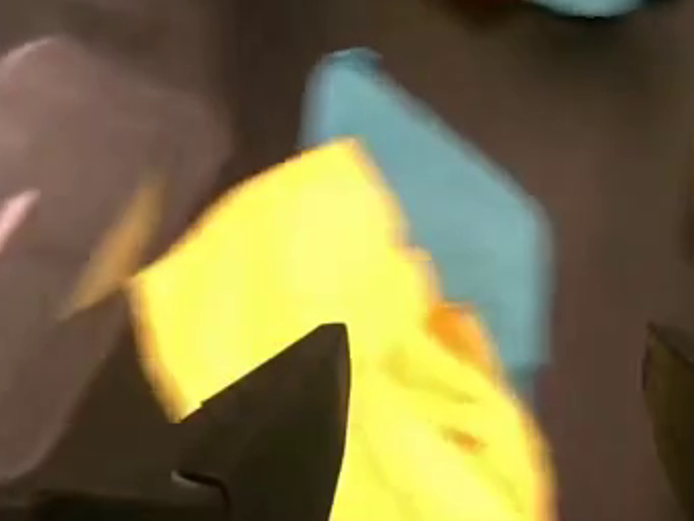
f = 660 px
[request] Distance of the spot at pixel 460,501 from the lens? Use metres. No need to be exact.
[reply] Seen from the camera, the spot at pixel 460,501 lies at a depth of 0.28 m.
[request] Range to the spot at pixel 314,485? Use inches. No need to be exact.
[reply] The spot at pixel 314,485 appears at a camera distance of 3 in.
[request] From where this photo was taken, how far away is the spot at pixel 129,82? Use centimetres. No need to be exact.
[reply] Looking through the camera, the spot at pixel 129,82 is about 41 cm away.
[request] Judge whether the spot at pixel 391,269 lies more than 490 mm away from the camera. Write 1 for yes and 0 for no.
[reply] 0
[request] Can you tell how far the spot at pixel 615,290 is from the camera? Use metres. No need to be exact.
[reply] Measured from the camera, the spot at pixel 615,290 is 0.35 m away.
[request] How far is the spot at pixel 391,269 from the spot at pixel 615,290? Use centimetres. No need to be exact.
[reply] distance from the spot at pixel 391,269 to the spot at pixel 615,290 is roughly 13 cm
